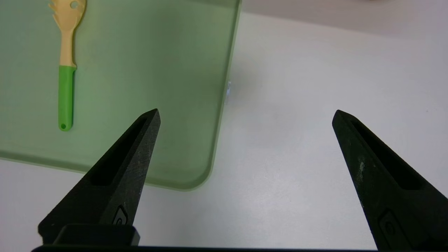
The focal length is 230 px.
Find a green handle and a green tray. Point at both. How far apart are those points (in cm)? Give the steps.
Green handle: pixel (66, 74), depth ~ 26.3 cm
Green tray: pixel (158, 70), depth ~ 27.6 cm
Offset across the image ~ 10.4 cm
Depth offset = 27.6 - 26.3 = 1.3 cm
Straight-line distance = sqrt(offset across the image**2 + depth offset**2) = sqrt(10.4**2 + 1.3**2) = 10.5 cm
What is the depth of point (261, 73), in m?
0.278
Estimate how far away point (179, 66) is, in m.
0.276
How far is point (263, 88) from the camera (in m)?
0.278
